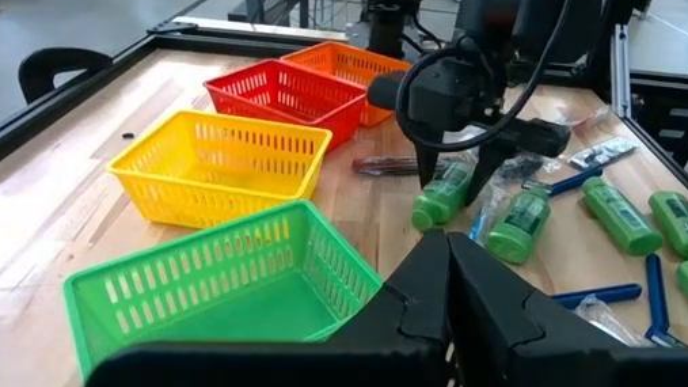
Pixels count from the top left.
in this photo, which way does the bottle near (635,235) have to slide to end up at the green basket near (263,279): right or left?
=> left
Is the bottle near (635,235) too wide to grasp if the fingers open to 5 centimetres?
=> Nope
